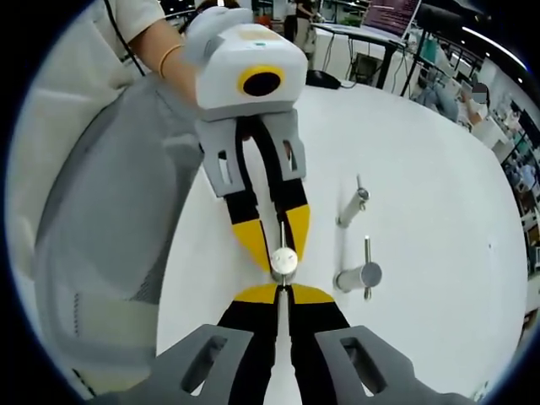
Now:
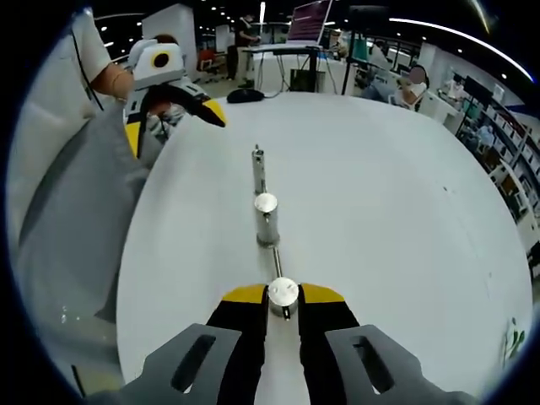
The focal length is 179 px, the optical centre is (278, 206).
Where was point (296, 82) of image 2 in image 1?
[357, 64]
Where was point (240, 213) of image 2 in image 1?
[316, 244]
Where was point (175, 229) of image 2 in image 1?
[238, 247]
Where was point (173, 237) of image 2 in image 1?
[234, 256]
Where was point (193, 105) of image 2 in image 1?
moved
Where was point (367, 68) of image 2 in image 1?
[429, 69]
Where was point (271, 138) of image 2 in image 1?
[352, 146]
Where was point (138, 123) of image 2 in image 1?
moved
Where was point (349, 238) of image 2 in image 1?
[408, 289]
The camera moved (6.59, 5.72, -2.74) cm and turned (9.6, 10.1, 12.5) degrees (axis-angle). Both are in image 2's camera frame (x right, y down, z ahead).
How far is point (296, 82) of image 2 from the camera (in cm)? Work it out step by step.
Same point in image 1: (357, 64)
Lens distortion: too large to triangulate
Depth by eye: about 180.0 cm
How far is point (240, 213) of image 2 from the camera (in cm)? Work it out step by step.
Same point in image 1: (316, 244)
Lens distortion: small
Without the rotation = (316, 244) rotated by (-9.6, -10.1, -12.5) degrees = (296, 269)
Parallax in x = 296 - 240 = 56 px
Pixels from centre = 296 - 278 = 18 px
Depth = (focal length * move right - pixels from centre * move ahead) / parallax = (179 * 6.59 - 18 * (-2.74)) / 56 = (1179.61 - (-49.32)) / 56 = 1228.93 / 56 = 21.9 cm
